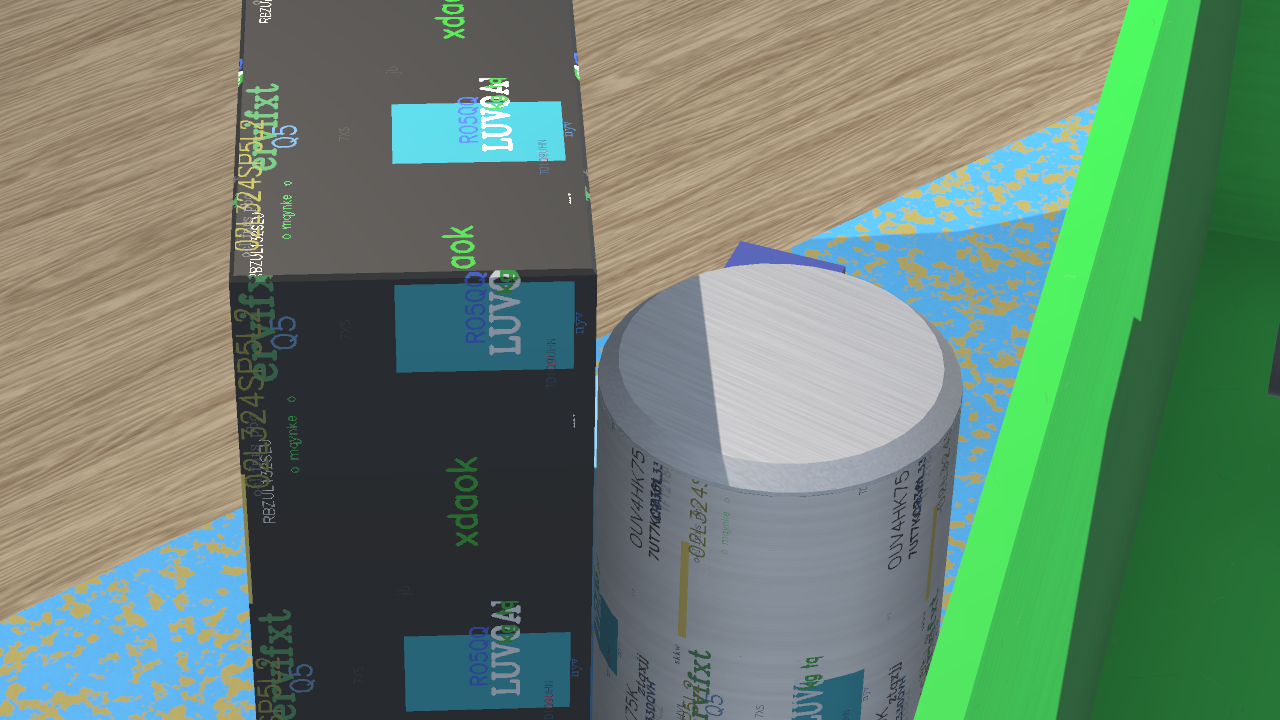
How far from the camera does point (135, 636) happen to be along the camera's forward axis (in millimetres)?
808

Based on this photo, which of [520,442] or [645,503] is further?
[645,503]

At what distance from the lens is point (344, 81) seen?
61.6cm

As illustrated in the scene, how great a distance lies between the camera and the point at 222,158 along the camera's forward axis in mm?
2127

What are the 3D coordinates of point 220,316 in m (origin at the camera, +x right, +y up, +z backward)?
(-0.238, 0.025, -2.003)

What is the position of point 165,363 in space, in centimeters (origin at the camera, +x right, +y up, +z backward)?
(-26.4, -0.2, -196.8)

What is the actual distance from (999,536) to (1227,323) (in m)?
0.415

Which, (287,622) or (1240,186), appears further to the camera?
(1240,186)

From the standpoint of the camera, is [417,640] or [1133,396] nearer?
[417,640]

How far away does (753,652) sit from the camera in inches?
28.14

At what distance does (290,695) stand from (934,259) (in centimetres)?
34.5

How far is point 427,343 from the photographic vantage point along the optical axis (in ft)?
1.904

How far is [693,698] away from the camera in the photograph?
727 millimetres

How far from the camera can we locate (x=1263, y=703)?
0.794 meters

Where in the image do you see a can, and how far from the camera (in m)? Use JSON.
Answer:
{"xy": [771, 500], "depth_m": 0.690}

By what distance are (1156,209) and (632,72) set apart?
5.008 feet

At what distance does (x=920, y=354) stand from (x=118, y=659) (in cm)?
20.6

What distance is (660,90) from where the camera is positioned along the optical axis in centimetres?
219.5
